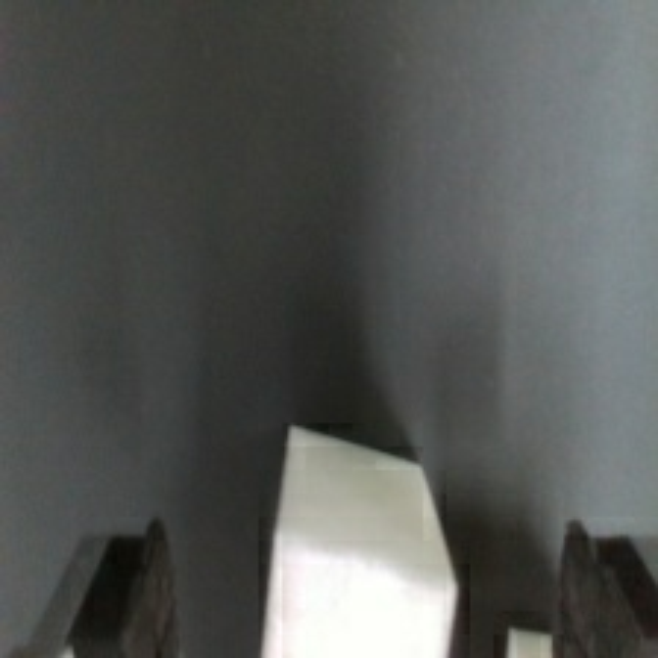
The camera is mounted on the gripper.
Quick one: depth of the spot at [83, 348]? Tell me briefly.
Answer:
Maybe 10.1 centimeters.
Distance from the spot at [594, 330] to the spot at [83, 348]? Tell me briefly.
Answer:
Best guess: 11.2 centimeters.
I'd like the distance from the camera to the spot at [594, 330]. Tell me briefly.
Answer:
10.2 centimeters.
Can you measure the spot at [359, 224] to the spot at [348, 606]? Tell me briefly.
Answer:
Just about 4.5 centimeters.
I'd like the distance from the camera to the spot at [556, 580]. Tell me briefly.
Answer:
About 10.9 centimeters.
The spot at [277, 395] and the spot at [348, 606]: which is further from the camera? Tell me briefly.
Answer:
the spot at [277, 395]
